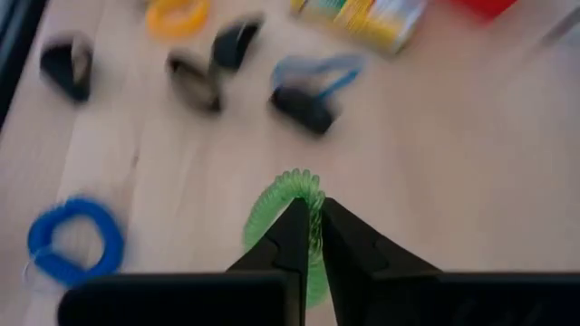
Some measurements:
Q: What's the depth of the spot at pixel column 360, row 311 in this frame? [inches]
A: 2.6 inches
Q: Is the spot at pixel column 160, row 214 or the spot at pixel column 289, row 251 the nearer one?
A: the spot at pixel column 289, row 251
Q: Is it the spot at pixel column 550, row 35 or the spot at pixel column 414, row 136 that's closer to the camera?
A: the spot at pixel column 414, row 136
Q: Give me the range from the camera to the spot at pixel column 475, row 242. [inches]
A: 7.9 inches
